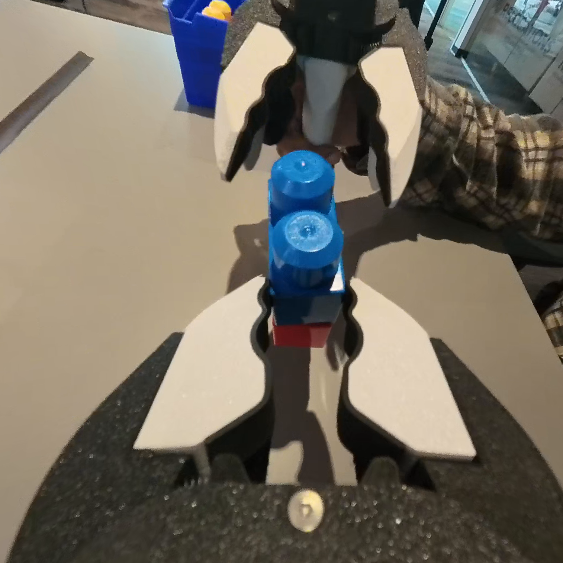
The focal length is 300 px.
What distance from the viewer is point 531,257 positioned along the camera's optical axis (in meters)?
0.438

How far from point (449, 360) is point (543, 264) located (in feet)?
1.723

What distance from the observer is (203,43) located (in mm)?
388

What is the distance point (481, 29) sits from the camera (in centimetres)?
323.0

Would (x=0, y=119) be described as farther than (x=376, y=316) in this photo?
Yes

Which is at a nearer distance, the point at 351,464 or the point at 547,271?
the point at 351,464

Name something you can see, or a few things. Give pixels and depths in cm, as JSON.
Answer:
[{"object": "long blue block", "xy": [305, 253], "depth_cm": 10.5}, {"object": "flat grey table", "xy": [68, 218], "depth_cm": 29.9}, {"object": "checked sleeve", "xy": [512, 164], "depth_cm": 31.4}, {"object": "blue bin", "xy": [199, 44], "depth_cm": 38.9}, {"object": "small red block", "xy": [299, 335], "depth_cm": 15.6}]

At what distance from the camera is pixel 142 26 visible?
2.428 meters

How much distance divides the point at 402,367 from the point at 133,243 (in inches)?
10.88

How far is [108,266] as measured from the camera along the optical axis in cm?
27.3

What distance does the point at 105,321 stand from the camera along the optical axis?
0.243 metres

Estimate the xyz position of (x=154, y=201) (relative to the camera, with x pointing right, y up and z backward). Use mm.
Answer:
(-127, 79, -328)

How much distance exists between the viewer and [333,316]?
13.6 cm

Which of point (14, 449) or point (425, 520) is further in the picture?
point (14, 449)

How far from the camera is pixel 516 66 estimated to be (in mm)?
2749

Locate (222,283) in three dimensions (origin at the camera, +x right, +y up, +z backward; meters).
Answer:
(-0.052, -0.004, -0.277)

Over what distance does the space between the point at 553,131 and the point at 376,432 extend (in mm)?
430

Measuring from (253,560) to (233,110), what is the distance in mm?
167
